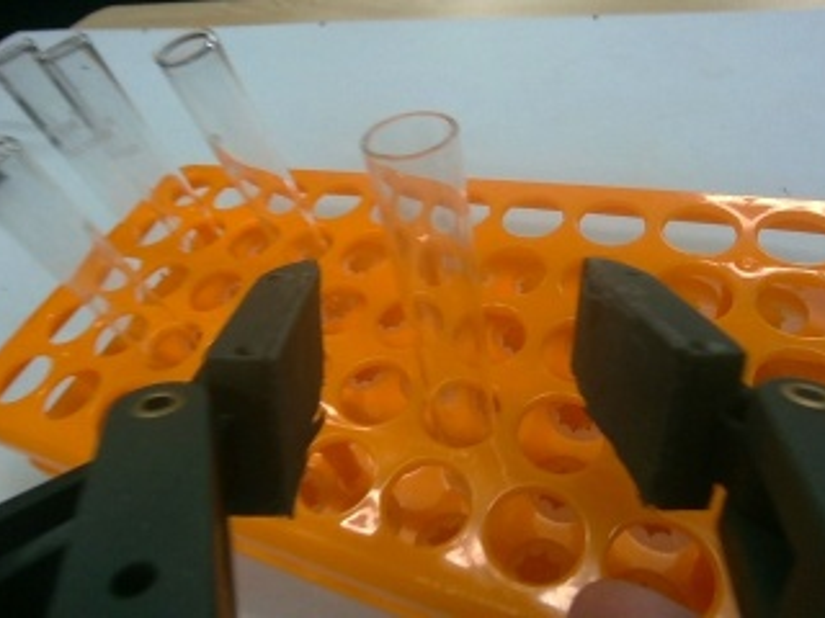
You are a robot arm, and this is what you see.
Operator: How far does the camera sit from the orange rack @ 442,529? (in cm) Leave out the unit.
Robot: 11.6
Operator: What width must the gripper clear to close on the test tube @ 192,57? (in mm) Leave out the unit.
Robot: 14
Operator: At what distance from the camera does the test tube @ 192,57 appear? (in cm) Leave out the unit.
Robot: 12.6
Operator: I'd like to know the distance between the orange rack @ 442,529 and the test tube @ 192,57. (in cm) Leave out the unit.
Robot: 11.7
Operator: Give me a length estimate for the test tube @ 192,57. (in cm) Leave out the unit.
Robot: 7.2
